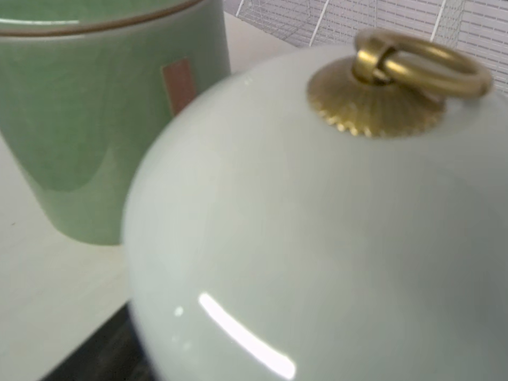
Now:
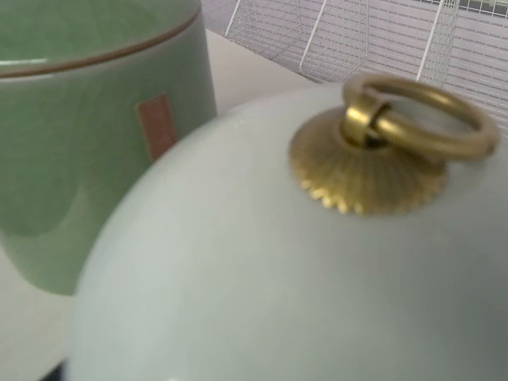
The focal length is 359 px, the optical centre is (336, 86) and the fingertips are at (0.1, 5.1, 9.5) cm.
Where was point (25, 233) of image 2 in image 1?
[59, 187]
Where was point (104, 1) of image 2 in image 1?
out of view
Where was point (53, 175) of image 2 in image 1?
[86, 130]
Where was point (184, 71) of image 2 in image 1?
[203, 38]
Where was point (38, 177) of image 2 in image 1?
[73, 131]
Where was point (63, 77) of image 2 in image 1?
[97, 37]
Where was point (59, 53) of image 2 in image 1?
[93, 15]
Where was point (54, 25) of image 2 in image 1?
out of view
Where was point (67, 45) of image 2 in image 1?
[100, 8]
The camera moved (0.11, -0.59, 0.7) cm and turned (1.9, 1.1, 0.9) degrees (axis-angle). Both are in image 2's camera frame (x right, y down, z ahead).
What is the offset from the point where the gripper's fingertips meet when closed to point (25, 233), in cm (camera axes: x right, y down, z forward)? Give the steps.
Match in image 1: (59, 187)
Lens distortion: small
Corrected for the turn = (59, 187) rotated by (-1.9, -1.1, -0.9) degrees = (47, 206)
Disparity in y = 206 − 233 = -27 px
Pixels from centre = 206 − 86 = 120 px
Depth = (focal length × move down − pixels from centre × move ahead) / disparity = (359 × (-0.59) − 120 × 0.7) / (-27) = (-211.81 − 84) / (-27) = -295.81 / (-27) = 11.0 cm
Right of the camera ≈ -9.6 cm
Down from the camera ≈ 4.2 cm
Offset = (right, down, depth) − fingertips = (-9.6, 4.2, 11.0) − (0.1, 5.1, 9.5) = (-9.7, -0.9, 1.5) cm
Would closing now pinch that exact spot? no
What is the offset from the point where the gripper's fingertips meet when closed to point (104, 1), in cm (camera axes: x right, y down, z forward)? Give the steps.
Match in image 1: out of view, so can't triangulate
Depth ≈ 10.1 cm
Right of the camera ≈ -6.5 cm
Down from the camera ≈ -2.2 cm
Offset = (right, down, depth) − fingertips = (-6.5, -2.2, 10.1) − (0.1, 5.1, 9.5) = (-6.6, -7.3, 0.6) cm
Would closing now pinch that exact spot? no
